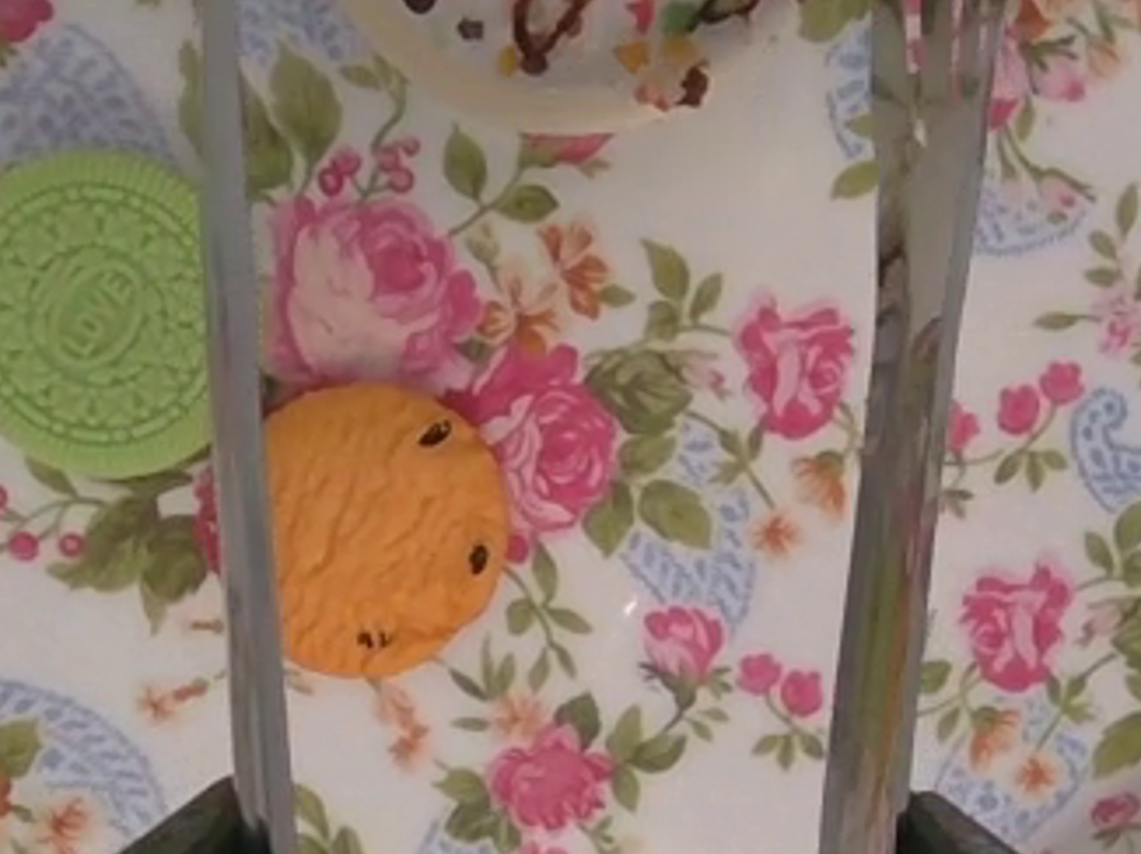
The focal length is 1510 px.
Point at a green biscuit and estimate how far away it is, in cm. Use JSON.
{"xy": [78, 260], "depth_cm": 20.6}
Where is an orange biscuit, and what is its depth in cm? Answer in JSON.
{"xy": [386, 488], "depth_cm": 21.5}
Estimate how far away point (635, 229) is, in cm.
21.6
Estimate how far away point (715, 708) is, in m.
0.23
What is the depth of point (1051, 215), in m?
0.22
